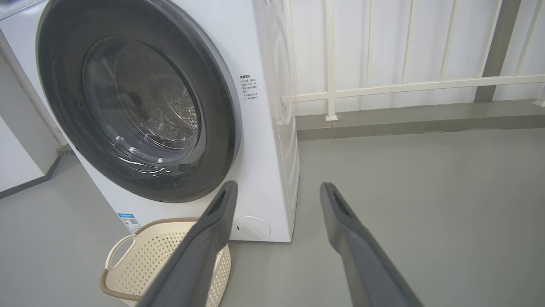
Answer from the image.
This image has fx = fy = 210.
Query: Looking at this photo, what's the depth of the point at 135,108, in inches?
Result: 20.2 in
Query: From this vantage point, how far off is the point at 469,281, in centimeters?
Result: 42.6 cm
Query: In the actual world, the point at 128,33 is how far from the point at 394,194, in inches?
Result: 33.0 in
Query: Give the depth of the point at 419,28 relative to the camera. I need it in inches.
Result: 36.6 in
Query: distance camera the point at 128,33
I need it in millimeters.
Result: 371 mm
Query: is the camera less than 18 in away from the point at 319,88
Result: no
